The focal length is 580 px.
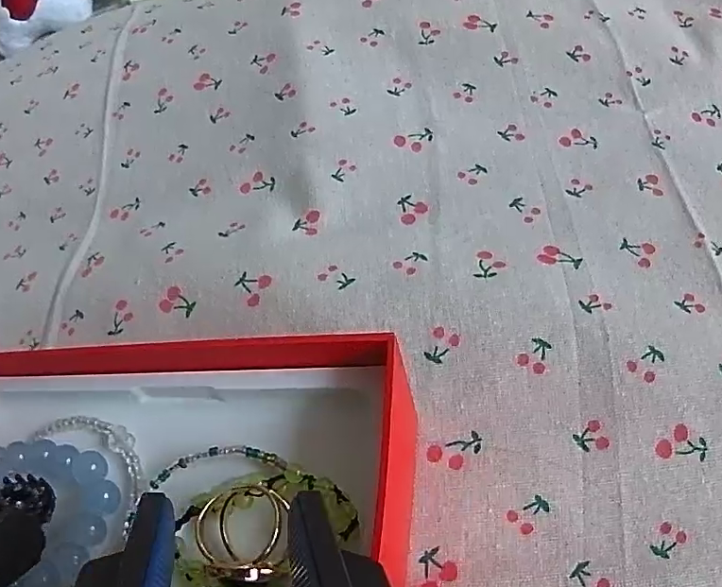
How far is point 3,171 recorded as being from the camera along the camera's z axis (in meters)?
0.331

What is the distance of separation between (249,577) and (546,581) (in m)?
0.089

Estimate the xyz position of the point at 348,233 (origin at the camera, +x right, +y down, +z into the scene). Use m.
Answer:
(-0.005, -0.025, 0.247)

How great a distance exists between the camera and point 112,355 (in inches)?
6.77

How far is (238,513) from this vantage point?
6.01 inches

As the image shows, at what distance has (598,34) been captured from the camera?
0.916 ft

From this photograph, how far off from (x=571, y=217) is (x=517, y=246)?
30 mm

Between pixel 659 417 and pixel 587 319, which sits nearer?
pixel 659 417

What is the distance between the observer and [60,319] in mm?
252

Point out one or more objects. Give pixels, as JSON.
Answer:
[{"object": "red box", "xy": [405, 424]}, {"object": "blue bead bracelet", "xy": [87, 486]}]

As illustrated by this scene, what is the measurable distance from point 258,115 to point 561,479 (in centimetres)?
22.5

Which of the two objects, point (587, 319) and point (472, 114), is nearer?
point (587, 319)

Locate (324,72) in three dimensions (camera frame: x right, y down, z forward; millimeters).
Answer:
(-15, -117, 293)

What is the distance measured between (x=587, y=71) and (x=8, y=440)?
0.315m

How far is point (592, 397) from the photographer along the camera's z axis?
185 mm

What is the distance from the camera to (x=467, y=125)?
27.2cm

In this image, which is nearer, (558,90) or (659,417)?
(659,417)

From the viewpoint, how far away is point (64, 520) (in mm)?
155
